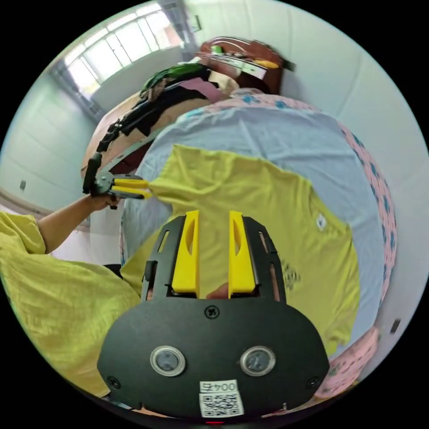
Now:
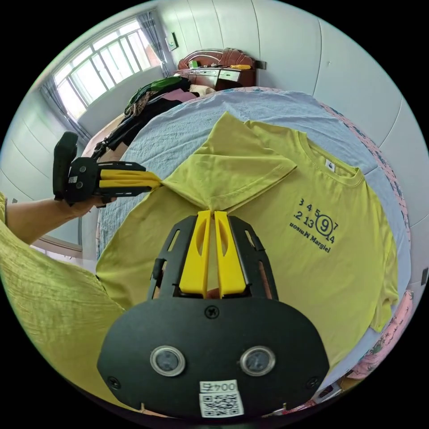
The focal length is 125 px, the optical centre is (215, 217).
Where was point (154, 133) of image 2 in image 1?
[168, 149]
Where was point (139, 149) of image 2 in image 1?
[154, 166]
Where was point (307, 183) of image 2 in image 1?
[289, 240]
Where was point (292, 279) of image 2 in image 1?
hidden
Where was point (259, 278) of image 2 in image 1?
on the gripper
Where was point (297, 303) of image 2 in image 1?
hidden
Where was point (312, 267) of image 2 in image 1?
hidden
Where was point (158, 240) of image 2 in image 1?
hidden
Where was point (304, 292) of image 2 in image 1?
hidden
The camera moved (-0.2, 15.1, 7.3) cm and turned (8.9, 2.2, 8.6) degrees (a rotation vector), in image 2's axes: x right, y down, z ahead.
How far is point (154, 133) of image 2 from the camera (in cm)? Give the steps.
Same point in image 1: (168, 149)
Lens distortion: too large to triangulate
Estimated depth ≈ 37.2 cm
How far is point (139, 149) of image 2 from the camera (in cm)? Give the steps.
Same point in image 1: (154, 166)
Lens distortion: too large to triangulate
Estimated depth ≈ 35.4 cm
